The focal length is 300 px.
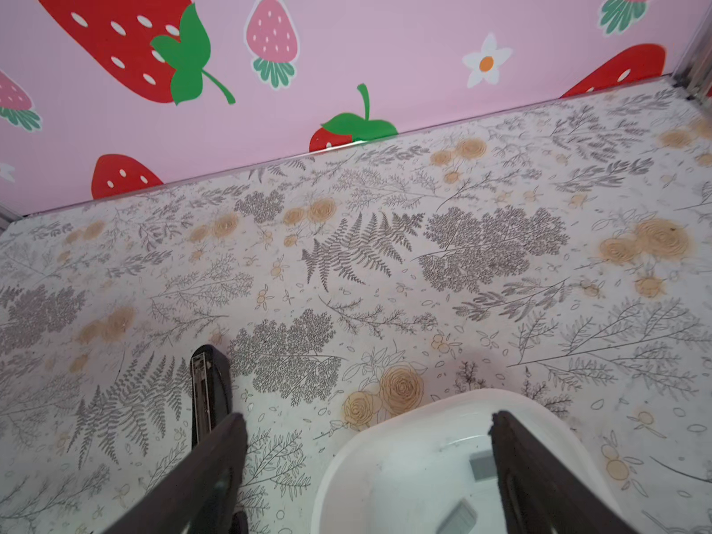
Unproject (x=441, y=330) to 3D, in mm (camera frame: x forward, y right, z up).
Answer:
(282, 82, -56)

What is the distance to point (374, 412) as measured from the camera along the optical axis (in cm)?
26.3

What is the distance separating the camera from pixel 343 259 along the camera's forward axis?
35.5 centimetres

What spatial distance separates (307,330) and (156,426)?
17.0cm

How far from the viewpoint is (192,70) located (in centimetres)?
41.8

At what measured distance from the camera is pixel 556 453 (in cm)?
17.6

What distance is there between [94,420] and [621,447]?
483 millimetres

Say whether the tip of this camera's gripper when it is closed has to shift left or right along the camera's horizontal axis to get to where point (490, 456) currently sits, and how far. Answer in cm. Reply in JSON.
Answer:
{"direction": "right", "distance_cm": 9.6}

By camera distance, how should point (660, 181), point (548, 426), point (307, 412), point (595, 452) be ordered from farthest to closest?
point (660, 181) > point (307, 412) > point (595, 452) > point (548, 426)

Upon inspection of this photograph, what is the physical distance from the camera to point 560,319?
0.259 meters

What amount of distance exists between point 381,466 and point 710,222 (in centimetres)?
36.7

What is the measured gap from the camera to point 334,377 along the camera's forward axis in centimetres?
28.8

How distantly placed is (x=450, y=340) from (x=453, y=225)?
128 mm

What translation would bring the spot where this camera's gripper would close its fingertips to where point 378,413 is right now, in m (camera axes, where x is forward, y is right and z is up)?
(0.166, 0.017, -0.070)

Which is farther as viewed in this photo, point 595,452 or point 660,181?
point 660,181

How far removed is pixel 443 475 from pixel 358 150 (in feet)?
1.284

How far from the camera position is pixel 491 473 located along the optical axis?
21.5 centimetres

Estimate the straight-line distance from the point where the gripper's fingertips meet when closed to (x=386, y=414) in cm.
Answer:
18.0

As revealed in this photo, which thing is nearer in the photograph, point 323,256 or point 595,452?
point 595,452

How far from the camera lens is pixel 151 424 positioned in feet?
1.026

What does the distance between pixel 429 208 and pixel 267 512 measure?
318 millimetres

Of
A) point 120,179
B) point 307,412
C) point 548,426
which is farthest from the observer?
point 120,179

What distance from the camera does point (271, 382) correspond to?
30.1cm

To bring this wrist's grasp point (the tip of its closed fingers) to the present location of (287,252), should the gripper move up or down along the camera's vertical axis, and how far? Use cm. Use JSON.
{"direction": "up", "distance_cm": 6.6}

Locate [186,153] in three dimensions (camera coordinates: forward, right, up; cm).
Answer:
(51.9, -28.7, 18.2)

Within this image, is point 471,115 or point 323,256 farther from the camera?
point 471,115

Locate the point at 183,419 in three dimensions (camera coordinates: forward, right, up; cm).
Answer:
(30.7, -17.0, -14.0)
